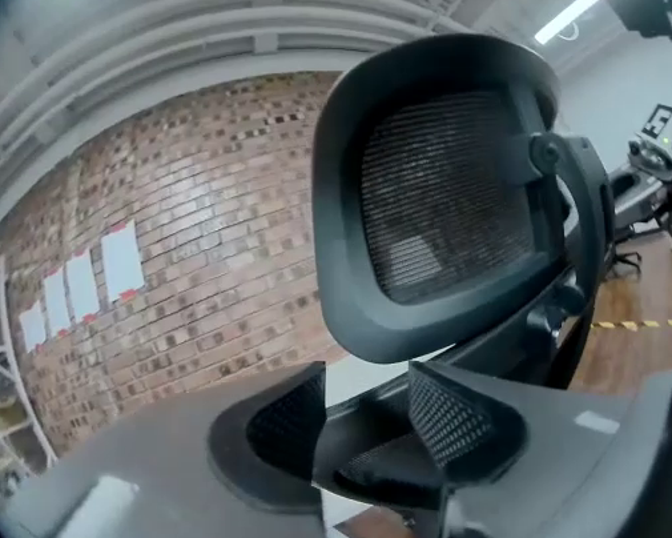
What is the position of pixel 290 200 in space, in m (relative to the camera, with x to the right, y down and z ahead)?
(-0.199, -0.293, 0.839)

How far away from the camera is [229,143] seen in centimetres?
81.3

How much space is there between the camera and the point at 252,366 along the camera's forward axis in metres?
0.723

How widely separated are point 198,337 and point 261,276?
34.3 cm

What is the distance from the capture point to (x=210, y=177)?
0.779 metres

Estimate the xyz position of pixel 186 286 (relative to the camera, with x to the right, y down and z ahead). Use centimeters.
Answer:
(-58.3, 7.1, 71.0)

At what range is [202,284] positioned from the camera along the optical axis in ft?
2.381

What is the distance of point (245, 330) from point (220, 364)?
0.168 metres

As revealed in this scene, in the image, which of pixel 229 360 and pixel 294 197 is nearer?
pixel 229 360

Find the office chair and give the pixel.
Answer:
(437, 203)

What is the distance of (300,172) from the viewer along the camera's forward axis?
0.863 meters

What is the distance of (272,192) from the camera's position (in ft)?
2.712

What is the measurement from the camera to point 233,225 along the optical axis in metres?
0.779

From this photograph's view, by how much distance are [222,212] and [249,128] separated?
45.3cm

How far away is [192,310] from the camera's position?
27.67 inches

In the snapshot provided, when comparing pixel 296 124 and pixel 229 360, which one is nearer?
pixel 229 360

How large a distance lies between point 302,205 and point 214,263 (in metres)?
0.425
